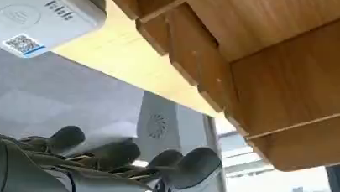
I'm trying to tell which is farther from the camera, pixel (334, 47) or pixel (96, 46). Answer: pixel (96, 46)
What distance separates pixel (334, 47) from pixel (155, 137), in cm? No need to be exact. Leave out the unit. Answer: 118
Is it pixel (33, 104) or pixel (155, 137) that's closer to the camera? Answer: pixel (155, 137)
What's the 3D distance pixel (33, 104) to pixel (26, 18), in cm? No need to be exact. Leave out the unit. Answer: 216
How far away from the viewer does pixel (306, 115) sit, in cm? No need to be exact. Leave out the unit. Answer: 21
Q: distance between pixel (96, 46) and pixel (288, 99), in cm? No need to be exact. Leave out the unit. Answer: 19
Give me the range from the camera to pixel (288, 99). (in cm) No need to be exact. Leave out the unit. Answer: 21
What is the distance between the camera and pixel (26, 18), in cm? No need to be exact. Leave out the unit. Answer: 24
